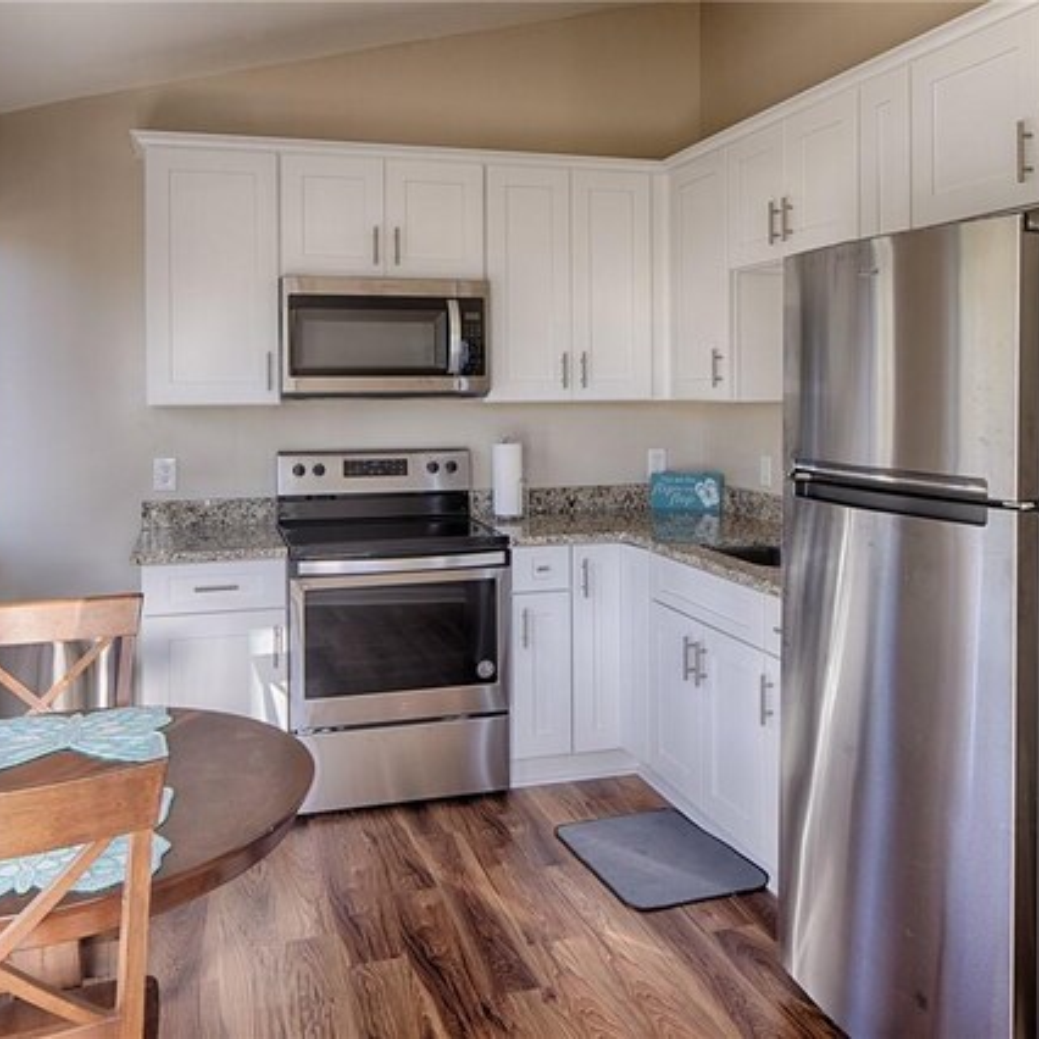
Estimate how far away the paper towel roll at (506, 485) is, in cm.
409.4
